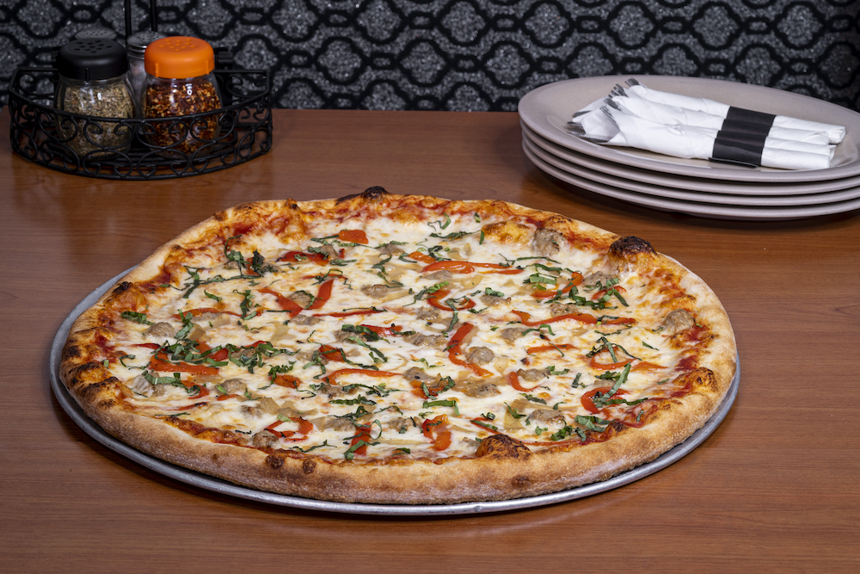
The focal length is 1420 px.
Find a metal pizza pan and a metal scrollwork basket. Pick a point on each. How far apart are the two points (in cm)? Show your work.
Metal pizza pan: at (332, 505), depth: about 81.8 cm
Metal scrollwork basket: at (135, 134), depth: about 123.1 cm
Gap in the image plane: about 32.6 cm
Depth gap = 123.1 - 81.8 = 41.3 cm
Distance = sqrt(gap in the image plane^2 + depth gap^2) = sqrt(32.6^2 + 41.3^2) = 52.6 cm
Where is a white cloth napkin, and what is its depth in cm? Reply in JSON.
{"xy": [705, 131], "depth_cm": 122.2}
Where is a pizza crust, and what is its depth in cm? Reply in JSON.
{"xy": [406, 478], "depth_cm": 82.0}
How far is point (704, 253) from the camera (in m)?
1.143
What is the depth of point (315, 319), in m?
1.003
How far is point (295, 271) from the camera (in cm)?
107.8
